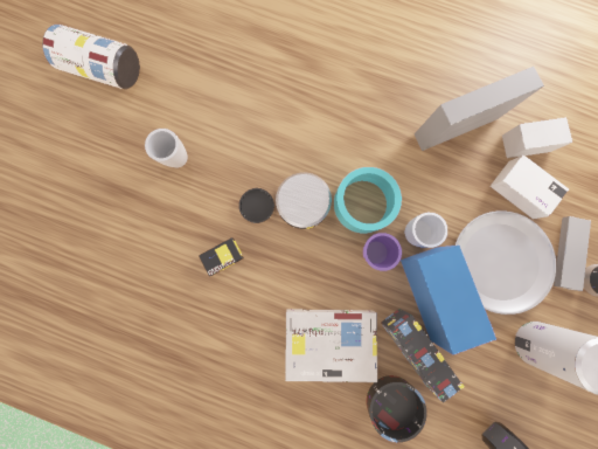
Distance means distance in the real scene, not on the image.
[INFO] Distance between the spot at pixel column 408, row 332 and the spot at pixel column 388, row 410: 136mm
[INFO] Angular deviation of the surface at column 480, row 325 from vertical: 90°
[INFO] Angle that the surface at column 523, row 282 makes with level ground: 0°
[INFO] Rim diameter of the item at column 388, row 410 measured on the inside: 74mm
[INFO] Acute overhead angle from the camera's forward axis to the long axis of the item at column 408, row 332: 35°
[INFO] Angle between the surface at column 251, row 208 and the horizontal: 0°
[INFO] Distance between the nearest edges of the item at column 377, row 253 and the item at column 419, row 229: 23mm
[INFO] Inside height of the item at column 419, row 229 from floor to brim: 45mm
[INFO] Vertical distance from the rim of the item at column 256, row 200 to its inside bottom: 7mm
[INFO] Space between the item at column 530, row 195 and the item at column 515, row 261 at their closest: 10mm
